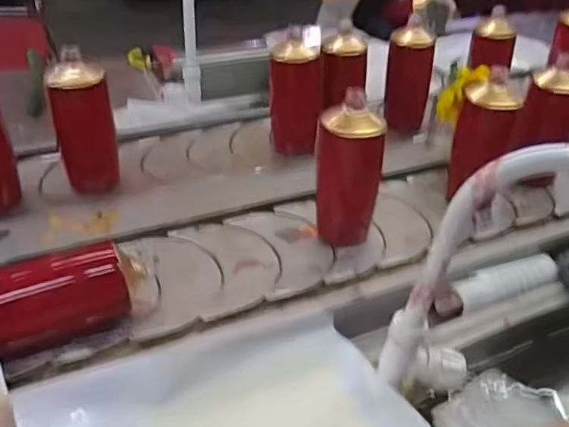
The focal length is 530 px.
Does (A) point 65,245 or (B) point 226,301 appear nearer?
(B) point 226,301

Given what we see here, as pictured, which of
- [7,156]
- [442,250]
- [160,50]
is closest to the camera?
[442,250]

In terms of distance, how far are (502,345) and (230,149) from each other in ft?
1.810

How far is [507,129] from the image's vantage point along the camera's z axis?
2.261ft

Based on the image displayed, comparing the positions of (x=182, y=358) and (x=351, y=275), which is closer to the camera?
(x=182, y=358)

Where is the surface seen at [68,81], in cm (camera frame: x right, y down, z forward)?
(-29.8, -18.2, 75.2)

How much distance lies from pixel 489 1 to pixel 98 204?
2.403 meters

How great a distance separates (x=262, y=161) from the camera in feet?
3.001

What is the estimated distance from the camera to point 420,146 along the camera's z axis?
0.943 metres

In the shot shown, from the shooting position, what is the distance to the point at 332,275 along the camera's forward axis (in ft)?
2.141

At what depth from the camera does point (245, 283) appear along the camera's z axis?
2.138 feet

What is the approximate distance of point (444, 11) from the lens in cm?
139.5

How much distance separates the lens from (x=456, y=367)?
49.8cm

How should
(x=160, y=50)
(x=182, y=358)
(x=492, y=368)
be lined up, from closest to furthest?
(x=182, y=358) < (x=492, y=368) < (x=160, y=50)

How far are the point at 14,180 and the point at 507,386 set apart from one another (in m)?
0.718

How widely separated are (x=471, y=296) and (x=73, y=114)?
23.18 inches

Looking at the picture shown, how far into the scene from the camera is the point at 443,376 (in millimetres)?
500

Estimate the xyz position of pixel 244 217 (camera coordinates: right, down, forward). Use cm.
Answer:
(-5.6, 0.5, 75.6)

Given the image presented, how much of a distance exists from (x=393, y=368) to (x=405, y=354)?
2.4cm

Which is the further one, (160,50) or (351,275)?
(160,50)

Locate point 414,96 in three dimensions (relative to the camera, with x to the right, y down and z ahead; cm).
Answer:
(24.0, -21.7, 97.0)

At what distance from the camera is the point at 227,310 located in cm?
61.0

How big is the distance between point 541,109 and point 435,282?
1.484 ft
